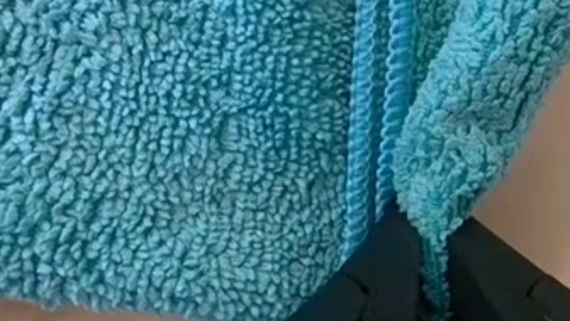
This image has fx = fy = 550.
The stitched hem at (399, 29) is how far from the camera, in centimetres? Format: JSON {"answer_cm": 10.6}
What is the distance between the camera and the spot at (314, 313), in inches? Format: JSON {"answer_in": 2.5}
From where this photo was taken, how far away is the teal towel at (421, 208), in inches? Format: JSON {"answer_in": 3.8}
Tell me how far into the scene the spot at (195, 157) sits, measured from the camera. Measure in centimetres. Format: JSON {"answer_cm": 10.9}
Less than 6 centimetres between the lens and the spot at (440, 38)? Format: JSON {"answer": false}
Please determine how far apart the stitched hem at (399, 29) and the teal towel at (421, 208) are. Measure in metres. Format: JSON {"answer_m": 0.036}
